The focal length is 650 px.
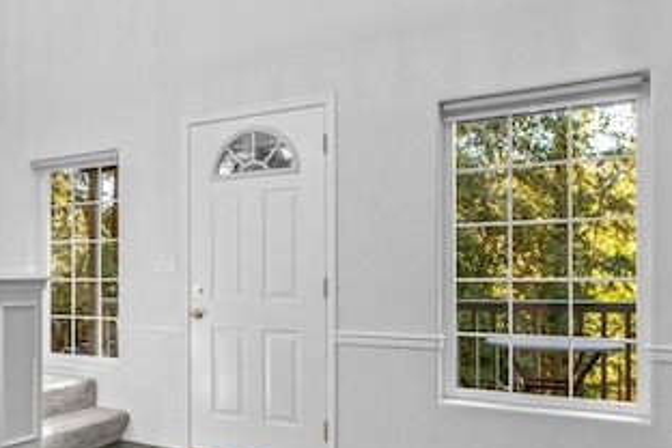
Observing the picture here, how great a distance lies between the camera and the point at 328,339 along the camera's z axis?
3.64 m

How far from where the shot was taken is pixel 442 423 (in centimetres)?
335

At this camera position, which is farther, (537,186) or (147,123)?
(147,123)

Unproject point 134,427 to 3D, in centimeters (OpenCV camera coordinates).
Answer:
(-135, 136, 409)

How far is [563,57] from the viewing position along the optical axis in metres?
3.34

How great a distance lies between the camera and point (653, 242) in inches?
124

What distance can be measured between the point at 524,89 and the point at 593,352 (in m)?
1.31

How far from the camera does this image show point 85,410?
4126mm

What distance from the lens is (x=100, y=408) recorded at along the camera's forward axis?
419cm

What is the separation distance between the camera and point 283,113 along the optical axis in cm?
387

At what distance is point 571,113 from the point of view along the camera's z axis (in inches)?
136

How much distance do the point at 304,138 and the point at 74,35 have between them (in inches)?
78.6

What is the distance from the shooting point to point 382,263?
140 inches

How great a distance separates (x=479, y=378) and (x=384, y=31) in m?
1.90

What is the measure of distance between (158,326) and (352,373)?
1.36 meters

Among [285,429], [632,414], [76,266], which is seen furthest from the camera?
[76,266]

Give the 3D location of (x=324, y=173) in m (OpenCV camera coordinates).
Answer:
(-0.09, -0.27, 3.74)

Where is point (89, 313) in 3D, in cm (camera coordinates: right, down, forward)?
(-180, 65, 450)

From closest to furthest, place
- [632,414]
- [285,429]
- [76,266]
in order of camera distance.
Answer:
[632,414]
[285,429]
[76,266]

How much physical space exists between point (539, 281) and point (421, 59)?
4.21ft

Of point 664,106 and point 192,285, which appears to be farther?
point 192,285

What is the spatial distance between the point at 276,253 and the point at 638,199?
1.82 metres

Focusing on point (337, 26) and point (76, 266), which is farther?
point (76, 266)
